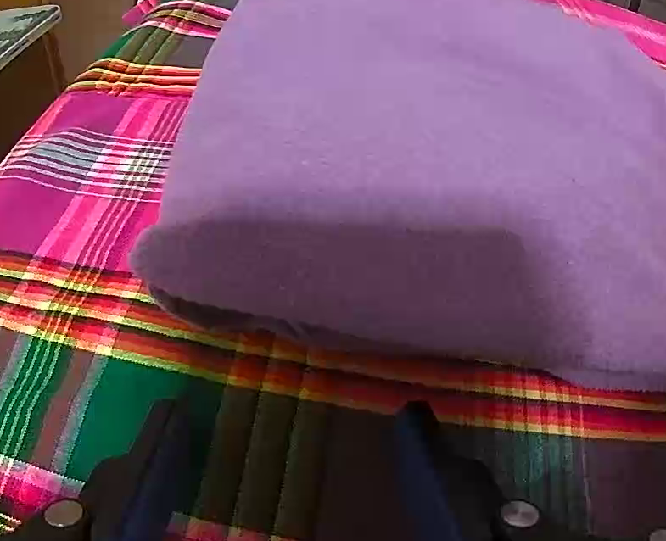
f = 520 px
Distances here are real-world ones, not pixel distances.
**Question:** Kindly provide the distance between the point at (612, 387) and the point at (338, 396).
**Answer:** I get 7.6 cm.

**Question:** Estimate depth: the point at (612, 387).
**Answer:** That's 12.7 cm.

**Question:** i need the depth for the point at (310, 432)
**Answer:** The depth is 12.3 cm.

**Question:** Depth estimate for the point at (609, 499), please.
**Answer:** Somewhere near 11.3 cm.

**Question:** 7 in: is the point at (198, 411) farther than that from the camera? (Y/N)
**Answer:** N

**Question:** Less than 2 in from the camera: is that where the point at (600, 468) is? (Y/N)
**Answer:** N

